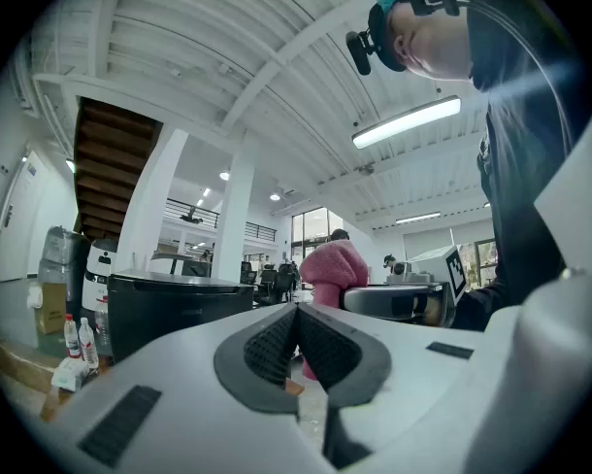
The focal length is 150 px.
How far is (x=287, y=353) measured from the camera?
9.3cm

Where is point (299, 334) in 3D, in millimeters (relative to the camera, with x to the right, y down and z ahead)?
(3, 76, 102)

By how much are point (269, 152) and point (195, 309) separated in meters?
2.039

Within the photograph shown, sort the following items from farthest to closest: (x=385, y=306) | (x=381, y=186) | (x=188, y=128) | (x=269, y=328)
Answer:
(x=381, y=186)
(x=188, y=128)
(x=385, y=306)
(x=269, y=328)

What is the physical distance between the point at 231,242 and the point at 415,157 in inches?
104.32

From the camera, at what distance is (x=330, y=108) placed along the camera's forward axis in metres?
1.261

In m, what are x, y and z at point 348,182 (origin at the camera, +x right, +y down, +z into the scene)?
(0.908, -0.936, 2.340)

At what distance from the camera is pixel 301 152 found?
1961 millimetres

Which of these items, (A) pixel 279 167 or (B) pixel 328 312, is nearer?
(B) pixel 328 312

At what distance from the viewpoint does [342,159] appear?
6.779ft

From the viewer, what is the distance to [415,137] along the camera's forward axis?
1.415m

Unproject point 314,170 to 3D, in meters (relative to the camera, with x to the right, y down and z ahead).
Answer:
(0.326, -1.137, 2.359)

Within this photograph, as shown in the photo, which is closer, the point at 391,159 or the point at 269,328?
the point at 269,328

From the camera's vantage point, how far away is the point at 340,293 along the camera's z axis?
13.9cm

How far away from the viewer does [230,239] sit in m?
1.297

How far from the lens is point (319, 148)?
6.133 ft

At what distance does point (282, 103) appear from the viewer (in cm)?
122.5

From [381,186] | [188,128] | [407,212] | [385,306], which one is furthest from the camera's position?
[407,212]

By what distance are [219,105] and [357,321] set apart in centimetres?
206.7

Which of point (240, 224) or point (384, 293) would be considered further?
point (240, 224)

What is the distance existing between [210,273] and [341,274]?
176.4 centimetres

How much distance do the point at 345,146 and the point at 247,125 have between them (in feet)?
4.329
